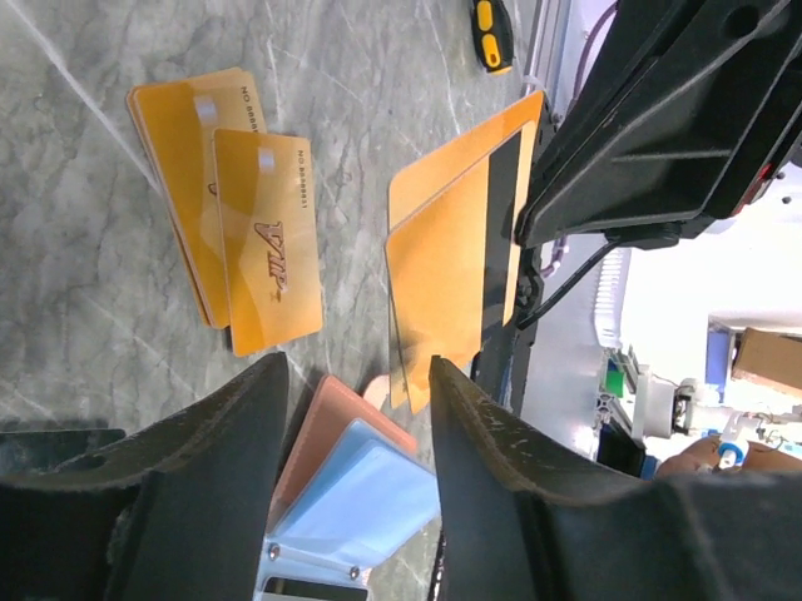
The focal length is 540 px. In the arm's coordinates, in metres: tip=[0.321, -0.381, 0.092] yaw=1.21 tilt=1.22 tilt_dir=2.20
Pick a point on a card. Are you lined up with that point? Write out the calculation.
Card: at (265, 172)
Going straight down, the gripper lands at: (180, 352)
Gap right in the image ≈ 0.032 m
Gap up in the image ≈ 0.071 m
Image right, in the arm's axes = (cos(yaw), sin(yaw)) = (cos(1.21), sin(1.21)) = (0.353, 0.936)
Image up, in the arm's axes = (-sin(yaw), cos(yaw)) = (-0.936, 0.353)
Move = gap right × image right + gap up × image up = 0.032 × (0.353, 0.936) + 0.071 × (-0.936, 0.353) = (-0.055, 0.055) m
New position = tip + move = (0.321, -0.381) + (-0.055, 0.055) = (0.266, -0.326) m
Distance to move = √((-0.055)² + 0.055²) = 0.078 m
Lined up (within 0.02 m)? 0.078 ≥ 0.02, so no
